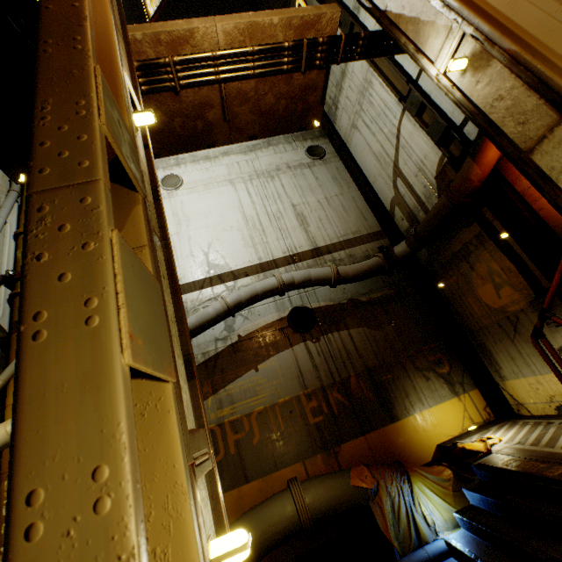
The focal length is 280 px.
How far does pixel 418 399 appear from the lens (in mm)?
7352

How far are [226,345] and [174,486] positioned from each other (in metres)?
6.97

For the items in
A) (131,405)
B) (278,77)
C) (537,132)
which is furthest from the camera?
(278,77)

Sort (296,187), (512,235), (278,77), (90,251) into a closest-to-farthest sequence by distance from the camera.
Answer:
(90,251)
(278,77)
(512,235)
(296,187)

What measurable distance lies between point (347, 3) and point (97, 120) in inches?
439

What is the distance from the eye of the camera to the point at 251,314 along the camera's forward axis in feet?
26.9

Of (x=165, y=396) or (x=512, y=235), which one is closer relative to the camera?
(x=165, y=396)

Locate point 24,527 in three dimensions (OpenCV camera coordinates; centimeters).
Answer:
(-54, 52, 59)

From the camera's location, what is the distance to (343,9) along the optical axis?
8.50 metres

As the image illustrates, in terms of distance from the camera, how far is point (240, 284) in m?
8.60

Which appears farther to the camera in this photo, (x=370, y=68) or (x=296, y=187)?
(x=296, y=187)

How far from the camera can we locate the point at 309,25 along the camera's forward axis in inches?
175

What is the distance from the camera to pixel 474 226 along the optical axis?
6527 mm

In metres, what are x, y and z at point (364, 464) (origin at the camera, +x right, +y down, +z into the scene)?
(1.76, 3.86, 5.89)

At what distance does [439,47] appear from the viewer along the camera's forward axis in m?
3.37

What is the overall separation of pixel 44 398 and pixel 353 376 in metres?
7.65

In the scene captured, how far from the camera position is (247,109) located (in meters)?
5.29

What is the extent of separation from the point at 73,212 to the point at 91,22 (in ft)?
4.72

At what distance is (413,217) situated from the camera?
841 cm

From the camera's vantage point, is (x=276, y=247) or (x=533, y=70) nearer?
(x=533, y=70)

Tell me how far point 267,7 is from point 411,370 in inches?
726

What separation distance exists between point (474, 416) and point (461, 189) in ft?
18.8

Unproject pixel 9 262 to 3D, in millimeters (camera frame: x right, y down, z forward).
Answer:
(-8146, -540, 8422)
